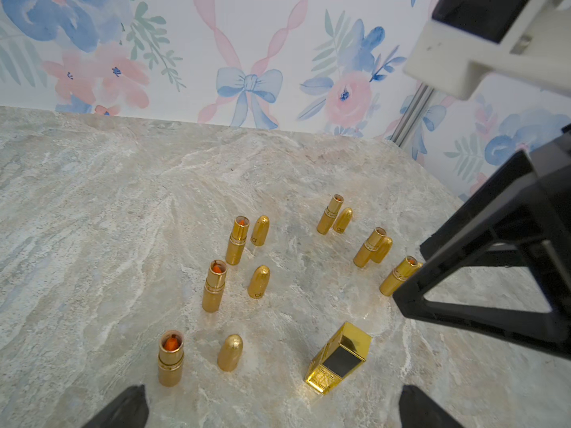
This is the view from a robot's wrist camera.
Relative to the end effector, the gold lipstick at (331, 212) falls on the right.
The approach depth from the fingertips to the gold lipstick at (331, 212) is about 12.0 inches.
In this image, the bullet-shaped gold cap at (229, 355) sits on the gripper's left.
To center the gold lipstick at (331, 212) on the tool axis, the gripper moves 3.3 inches right and 2.0 inches down.
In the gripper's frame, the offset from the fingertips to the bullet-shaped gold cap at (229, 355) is 1.5 inches left, 3.7 inches down and 3.9 inches forward.
